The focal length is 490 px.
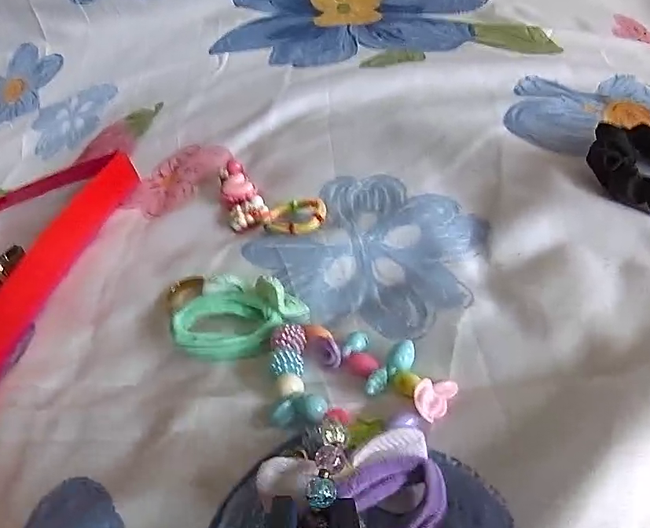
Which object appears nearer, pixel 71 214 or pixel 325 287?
pixel 325 287

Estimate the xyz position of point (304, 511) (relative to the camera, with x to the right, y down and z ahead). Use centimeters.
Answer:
(-0.5, 6.1, 10.9)

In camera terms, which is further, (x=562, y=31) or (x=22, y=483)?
(x=562, y=31)

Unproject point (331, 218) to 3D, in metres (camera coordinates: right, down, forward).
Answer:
(0.003, -0.022, 0.235)

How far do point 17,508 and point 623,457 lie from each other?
0.212 metres

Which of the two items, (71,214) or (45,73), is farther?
(45,73)

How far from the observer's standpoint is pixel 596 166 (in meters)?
0.208

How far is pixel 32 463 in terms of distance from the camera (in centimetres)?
15.9

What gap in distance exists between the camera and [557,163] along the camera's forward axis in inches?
9.00

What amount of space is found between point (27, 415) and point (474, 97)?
318 millimetres

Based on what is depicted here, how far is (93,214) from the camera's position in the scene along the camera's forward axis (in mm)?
286

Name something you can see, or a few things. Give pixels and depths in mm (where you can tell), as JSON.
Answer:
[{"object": "green hair tie", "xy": [226, 317]}, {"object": "black scrunchie", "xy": [644, 169], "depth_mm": 207}, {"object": "purple hair tie", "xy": [407, 490]}, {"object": "coloured bead string", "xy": [343, 373]}]

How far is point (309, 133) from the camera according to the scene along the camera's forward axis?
0.992 ft

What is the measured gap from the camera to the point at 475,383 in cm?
15.2

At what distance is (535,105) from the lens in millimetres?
280

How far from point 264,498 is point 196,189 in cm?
21.7

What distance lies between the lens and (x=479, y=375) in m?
0.153

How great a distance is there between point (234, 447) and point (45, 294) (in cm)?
17.2
